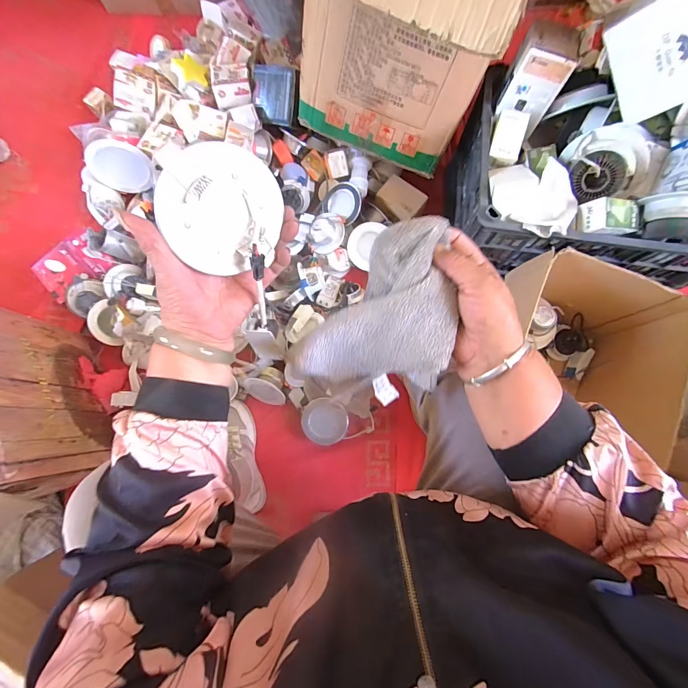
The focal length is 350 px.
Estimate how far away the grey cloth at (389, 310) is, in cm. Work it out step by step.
Edges: (426, 215), (426, 390)
Real size ≈ 16.4 cm
Size in pixels = 390 - 215 = 175 px
Distance = focal length · real size / size in pixels = 350 · 16.4 / 175 = 32.8 cm
